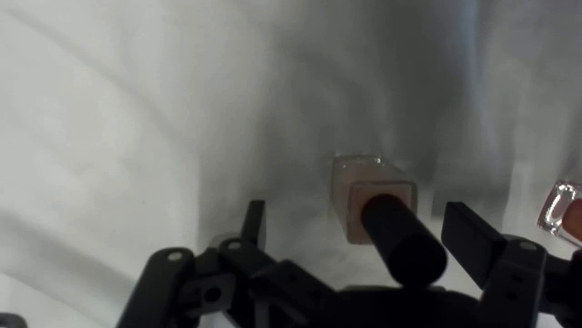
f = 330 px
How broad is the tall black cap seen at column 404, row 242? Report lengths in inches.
0.6in
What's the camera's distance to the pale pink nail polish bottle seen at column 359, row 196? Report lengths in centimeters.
12.5cm
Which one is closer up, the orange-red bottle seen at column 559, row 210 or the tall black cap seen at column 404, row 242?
the tall black cap
